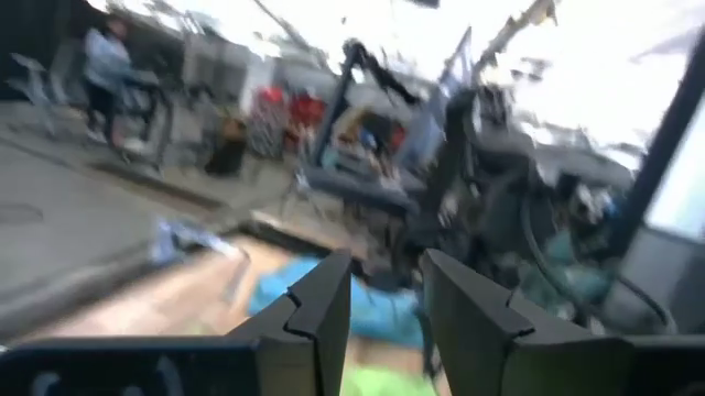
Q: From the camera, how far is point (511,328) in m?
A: 0.06
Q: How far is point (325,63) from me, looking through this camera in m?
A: 3.74
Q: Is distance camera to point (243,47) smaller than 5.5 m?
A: yes
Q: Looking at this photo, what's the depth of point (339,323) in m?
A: 0.08
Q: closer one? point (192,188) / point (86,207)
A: point (86,207)
